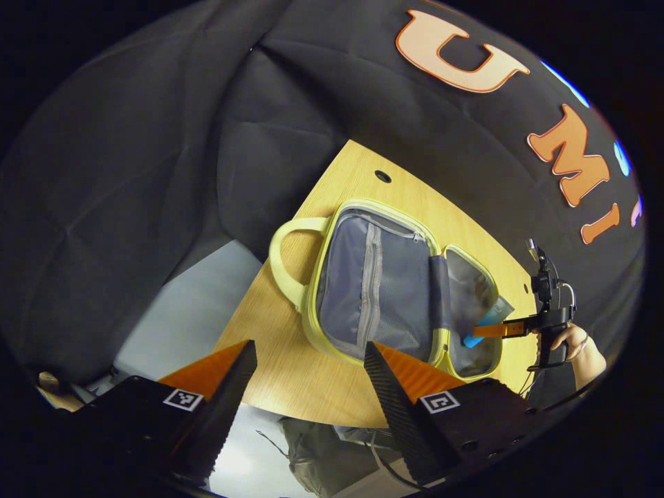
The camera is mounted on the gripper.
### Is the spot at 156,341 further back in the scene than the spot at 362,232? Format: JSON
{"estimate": true}

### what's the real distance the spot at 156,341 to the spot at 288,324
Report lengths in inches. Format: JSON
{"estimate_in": 38.8}

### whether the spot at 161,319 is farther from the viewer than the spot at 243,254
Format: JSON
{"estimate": false}

